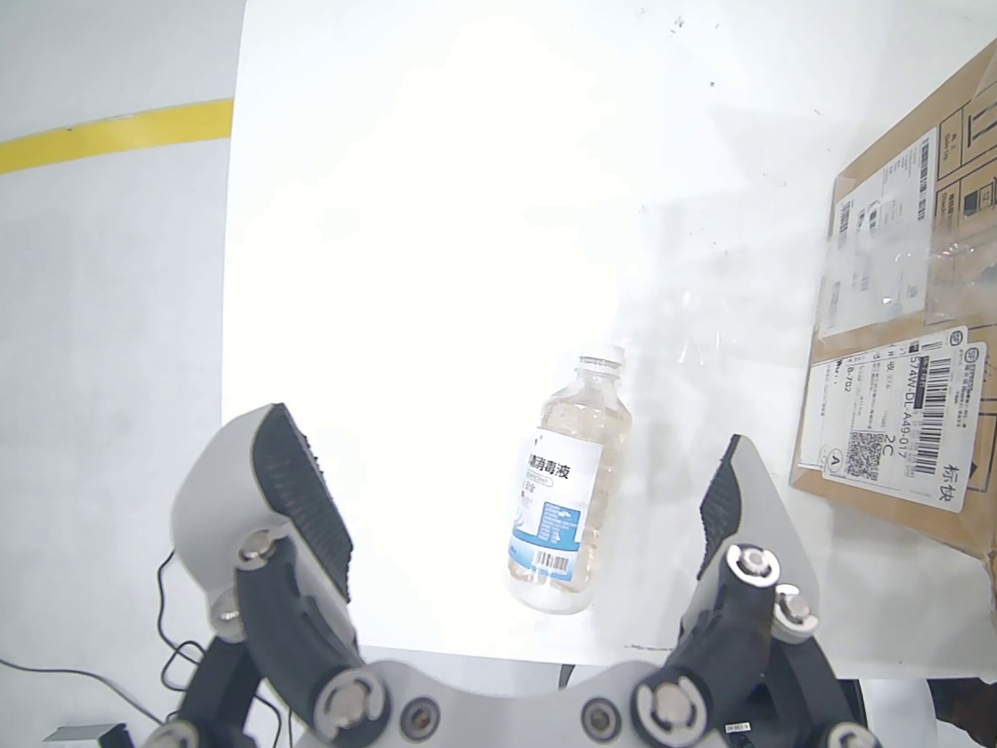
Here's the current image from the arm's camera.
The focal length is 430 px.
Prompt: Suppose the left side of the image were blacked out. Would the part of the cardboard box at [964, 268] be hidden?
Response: no

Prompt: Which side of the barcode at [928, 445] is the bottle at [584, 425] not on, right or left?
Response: right

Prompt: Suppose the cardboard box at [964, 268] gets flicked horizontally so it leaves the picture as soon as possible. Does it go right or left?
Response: right

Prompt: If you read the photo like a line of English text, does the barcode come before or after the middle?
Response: after

